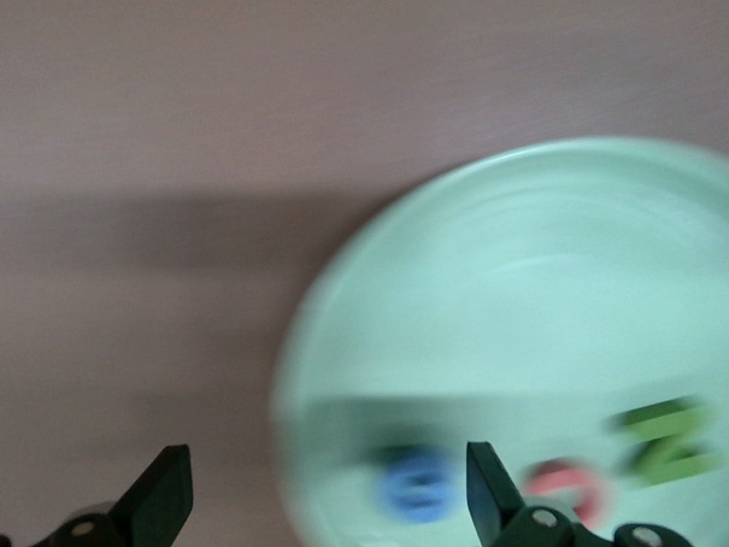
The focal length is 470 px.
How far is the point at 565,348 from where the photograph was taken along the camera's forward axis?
0.578 ft

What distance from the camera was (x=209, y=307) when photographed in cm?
18.2

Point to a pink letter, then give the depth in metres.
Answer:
(564,484), 0.181 metres

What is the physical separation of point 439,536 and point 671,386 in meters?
0.11

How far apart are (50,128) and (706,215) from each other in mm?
234

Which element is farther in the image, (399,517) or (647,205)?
(399,517)

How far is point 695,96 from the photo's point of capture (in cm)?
16.3

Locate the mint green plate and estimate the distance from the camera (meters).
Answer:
(538, 281), 0.172 meters

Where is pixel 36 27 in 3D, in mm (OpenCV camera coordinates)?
(-117, -88, 166)

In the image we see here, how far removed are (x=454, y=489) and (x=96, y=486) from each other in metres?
0.15

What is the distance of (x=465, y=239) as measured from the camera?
168mm

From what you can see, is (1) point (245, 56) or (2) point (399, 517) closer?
(1) point (245, 56)

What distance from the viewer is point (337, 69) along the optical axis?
0.542ft

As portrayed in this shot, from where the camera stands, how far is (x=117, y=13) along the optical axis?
0.16 metres

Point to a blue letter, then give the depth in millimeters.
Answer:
[419, 482], 183 millimeters

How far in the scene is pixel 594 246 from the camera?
0.17 m

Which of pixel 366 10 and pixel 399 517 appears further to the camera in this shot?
pixel 399 517

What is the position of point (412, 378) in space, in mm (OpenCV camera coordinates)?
(19, 41, 180)

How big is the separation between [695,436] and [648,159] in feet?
0.36

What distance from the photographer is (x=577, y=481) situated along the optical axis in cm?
18.2
